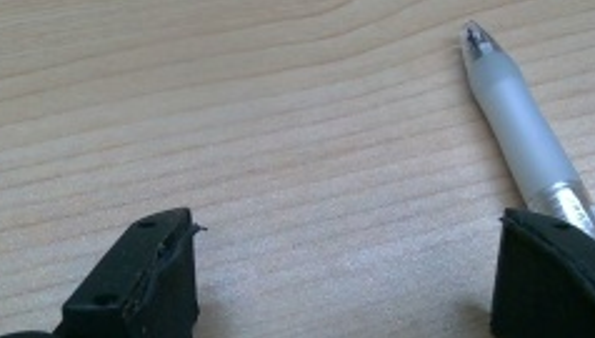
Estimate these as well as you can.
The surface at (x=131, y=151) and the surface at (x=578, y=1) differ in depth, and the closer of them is the surface at (x=131, y=151).
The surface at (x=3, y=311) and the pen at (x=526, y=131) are 11.5 centimetres apart.
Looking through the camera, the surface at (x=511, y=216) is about 8.7 centimetres away.
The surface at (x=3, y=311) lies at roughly 10.5 centimetres from the camera.
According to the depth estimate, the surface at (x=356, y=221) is 11.7 centimetres from the camera.
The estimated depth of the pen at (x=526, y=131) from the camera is 12.0 centimetres.
